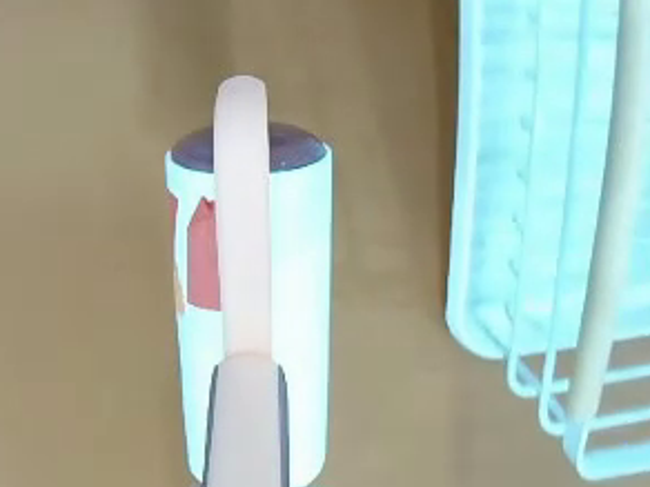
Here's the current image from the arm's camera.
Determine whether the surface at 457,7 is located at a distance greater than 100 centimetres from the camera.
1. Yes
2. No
2
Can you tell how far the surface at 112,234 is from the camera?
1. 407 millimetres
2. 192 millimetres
1
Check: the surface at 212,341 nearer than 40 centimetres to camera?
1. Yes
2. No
1
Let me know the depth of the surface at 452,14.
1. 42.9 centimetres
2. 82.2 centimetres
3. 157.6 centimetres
1
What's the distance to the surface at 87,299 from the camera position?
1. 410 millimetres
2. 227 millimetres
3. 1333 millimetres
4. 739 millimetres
1
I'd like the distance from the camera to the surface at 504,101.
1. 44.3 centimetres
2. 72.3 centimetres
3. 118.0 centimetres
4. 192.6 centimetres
1
